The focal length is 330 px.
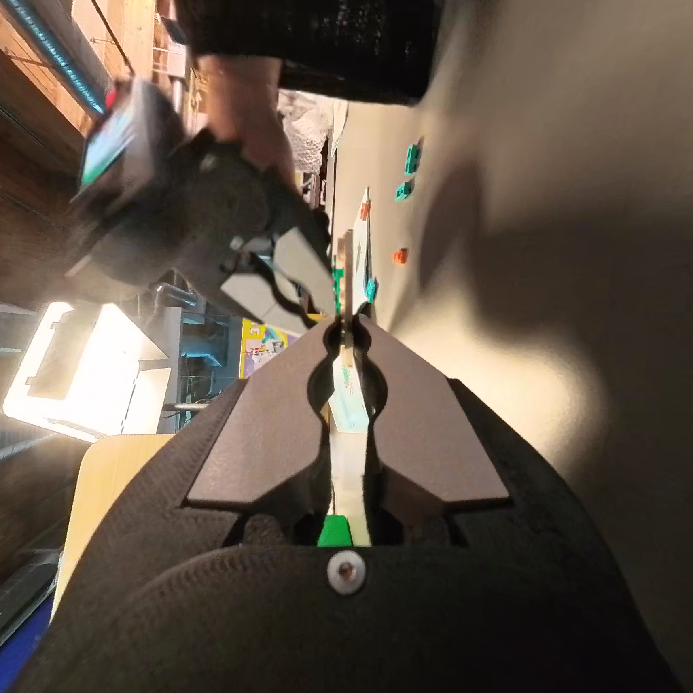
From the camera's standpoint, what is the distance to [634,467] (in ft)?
0.227

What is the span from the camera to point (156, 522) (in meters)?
0.060

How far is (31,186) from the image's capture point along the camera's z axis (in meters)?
3.327

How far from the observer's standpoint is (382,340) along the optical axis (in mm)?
114

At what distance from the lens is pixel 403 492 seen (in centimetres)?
6.8

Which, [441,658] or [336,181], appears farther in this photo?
[336,181]

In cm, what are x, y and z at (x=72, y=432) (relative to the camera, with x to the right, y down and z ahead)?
(-50.6, 15.9, 60.5)

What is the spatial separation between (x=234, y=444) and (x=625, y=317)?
0.307ft

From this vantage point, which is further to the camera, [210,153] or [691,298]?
[210,153]

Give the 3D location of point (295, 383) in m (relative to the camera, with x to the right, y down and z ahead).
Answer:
(-0.015, 0.011, 0.094)

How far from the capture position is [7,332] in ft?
8.014

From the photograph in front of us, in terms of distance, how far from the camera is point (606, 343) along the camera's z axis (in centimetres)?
7.7

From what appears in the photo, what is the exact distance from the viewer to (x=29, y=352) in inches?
21.24

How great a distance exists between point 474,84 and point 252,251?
0.151 metres

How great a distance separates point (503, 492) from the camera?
65 millimetres

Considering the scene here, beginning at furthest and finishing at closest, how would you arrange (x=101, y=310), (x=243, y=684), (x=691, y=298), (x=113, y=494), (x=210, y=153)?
(x=101, y=310)
(x=113, y=494)
(x=210, y=153)
(x=691, y=298)
(x=243, y=684)

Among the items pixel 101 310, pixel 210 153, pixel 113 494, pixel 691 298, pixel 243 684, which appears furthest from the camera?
pixel 101 310

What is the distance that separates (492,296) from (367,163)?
0.943ft

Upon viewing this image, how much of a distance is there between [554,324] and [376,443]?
0.204 ft

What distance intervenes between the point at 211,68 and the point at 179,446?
0.740 feet

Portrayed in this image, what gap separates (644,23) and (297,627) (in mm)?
136

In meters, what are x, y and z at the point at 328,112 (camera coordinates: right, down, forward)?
(-0.038, -0.490, 0.691)

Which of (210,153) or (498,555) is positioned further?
(210,153)
